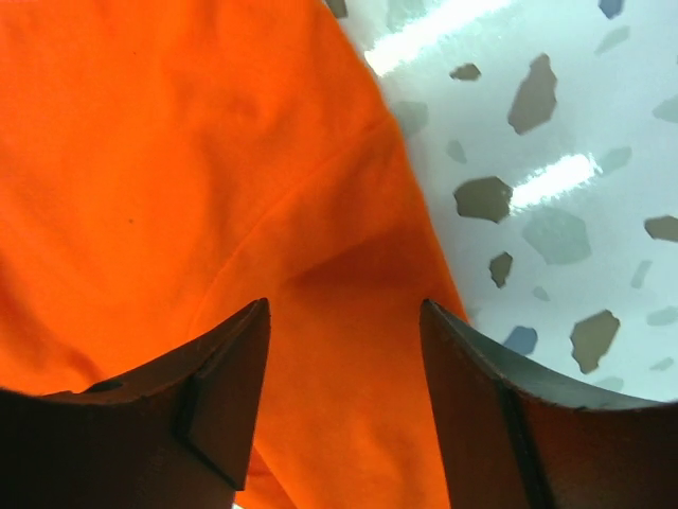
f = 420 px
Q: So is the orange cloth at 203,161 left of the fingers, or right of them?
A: left
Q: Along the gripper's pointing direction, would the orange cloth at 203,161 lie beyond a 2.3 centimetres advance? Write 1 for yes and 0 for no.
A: 1
